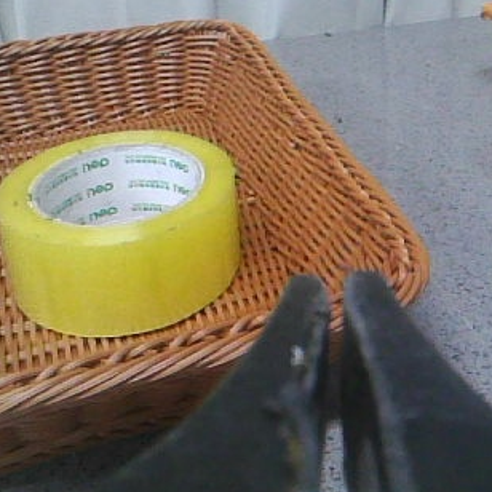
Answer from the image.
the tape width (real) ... 10.3 cm
